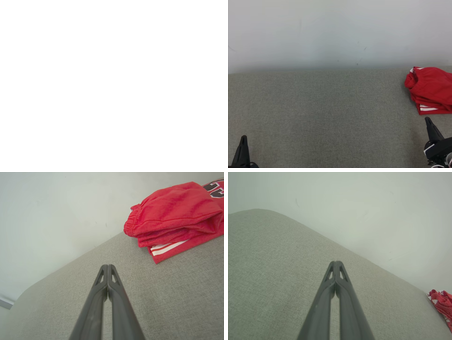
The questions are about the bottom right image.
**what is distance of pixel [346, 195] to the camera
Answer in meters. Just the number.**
0.480

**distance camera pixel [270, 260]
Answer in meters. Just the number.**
0.214

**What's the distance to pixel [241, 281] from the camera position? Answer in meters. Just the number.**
0.162

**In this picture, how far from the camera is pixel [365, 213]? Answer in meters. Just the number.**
0.514

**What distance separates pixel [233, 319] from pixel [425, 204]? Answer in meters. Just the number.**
0.670

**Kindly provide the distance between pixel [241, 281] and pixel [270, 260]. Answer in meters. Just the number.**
0.062

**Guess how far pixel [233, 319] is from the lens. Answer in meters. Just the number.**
0.129

